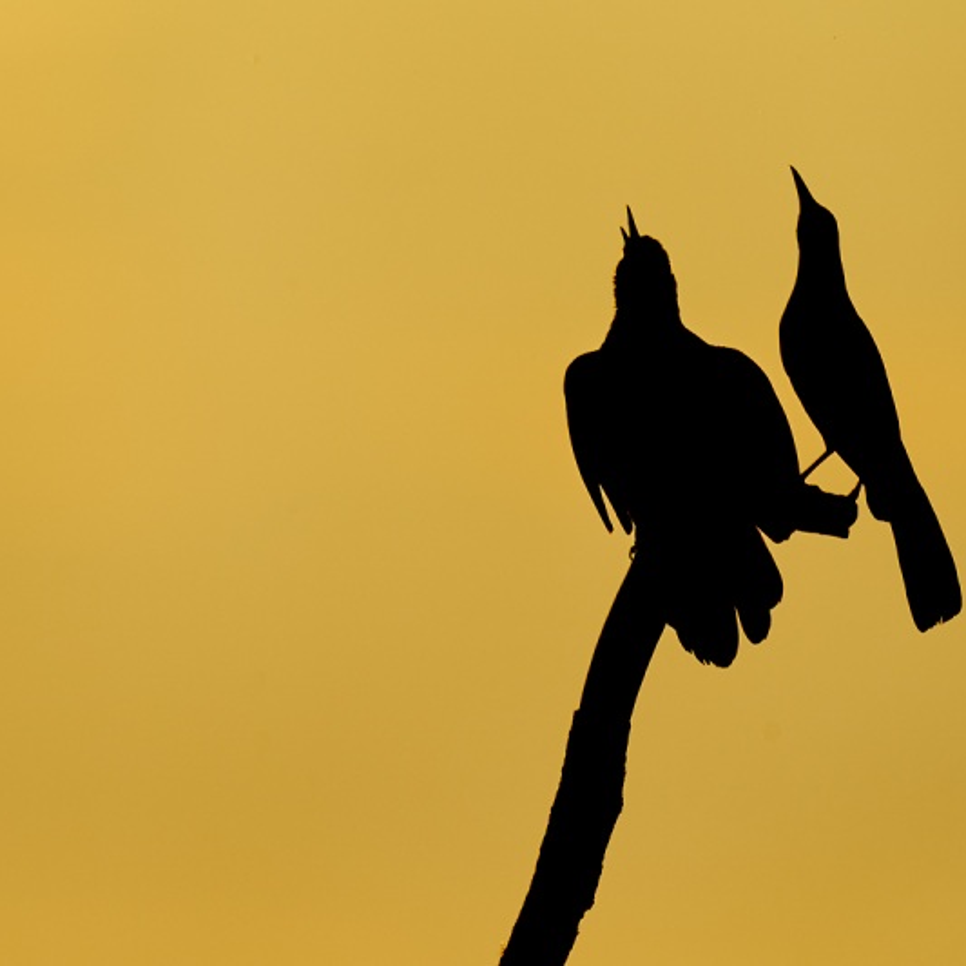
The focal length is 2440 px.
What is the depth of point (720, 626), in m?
1.369
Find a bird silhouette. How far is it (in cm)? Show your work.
Pixel: (861, 412)
Edge pixels: (792, 169), (941, 622)
Span in the image = √((941 − 792)² + (622 − 169)²) = 477 px
True span ≈ 28.0 cm
Depth = focal length × true span ÷ span in the image = 2440 × 28.0 ÷ 477 = 143.2 cm
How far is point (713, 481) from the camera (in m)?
1.357
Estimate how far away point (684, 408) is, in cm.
136.8
